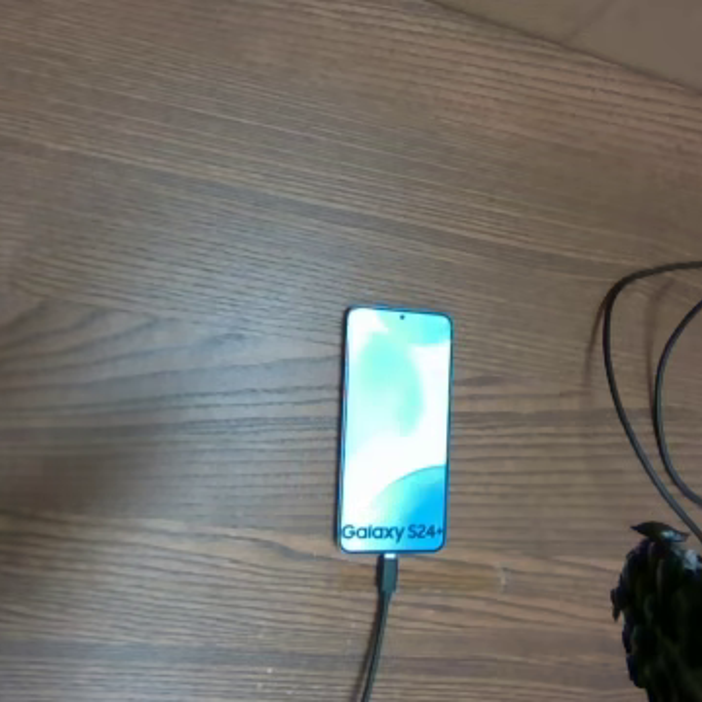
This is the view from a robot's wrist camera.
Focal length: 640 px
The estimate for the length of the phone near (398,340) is 15 cm.
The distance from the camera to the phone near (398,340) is 42 cm.
